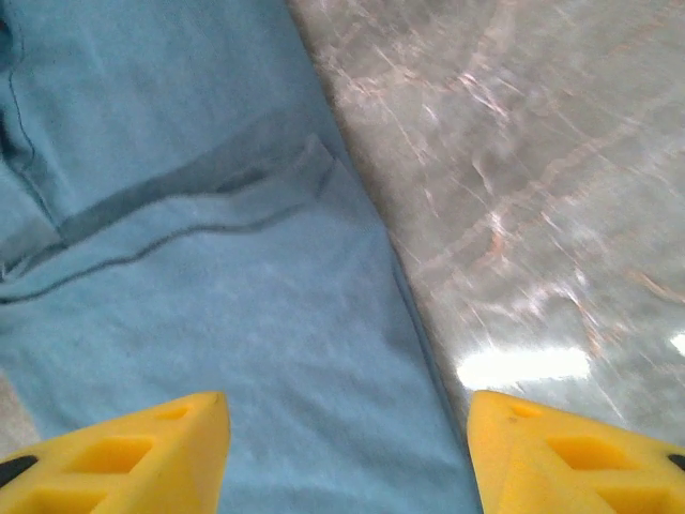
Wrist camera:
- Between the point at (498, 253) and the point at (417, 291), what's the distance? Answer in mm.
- 31 millimeters.
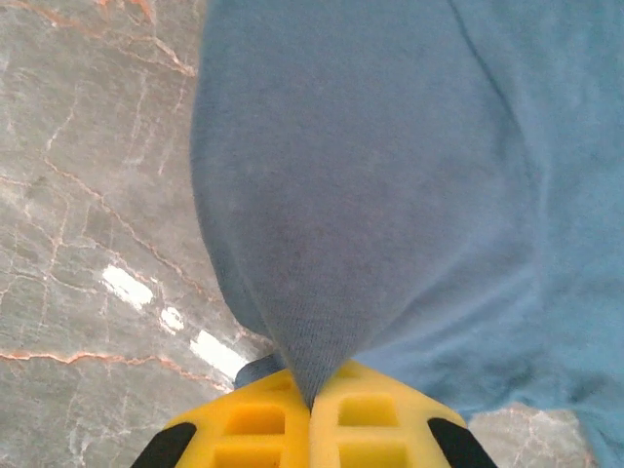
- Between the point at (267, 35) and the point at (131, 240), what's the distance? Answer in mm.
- 87 millimeters.
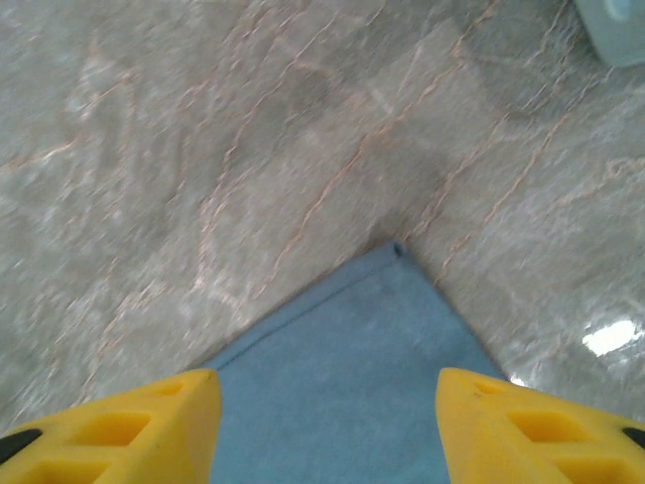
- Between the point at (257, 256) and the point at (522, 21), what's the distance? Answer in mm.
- 113 millimeters.
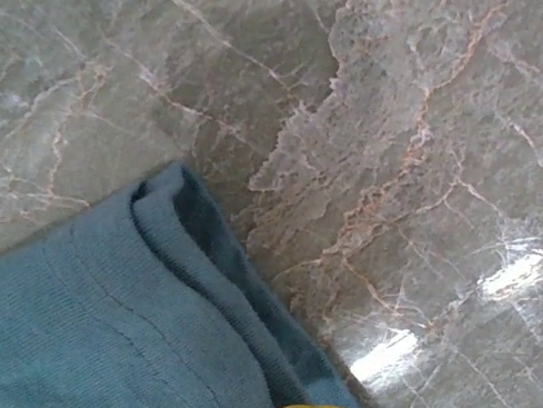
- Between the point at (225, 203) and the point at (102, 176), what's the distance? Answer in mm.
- 25 millimeters.
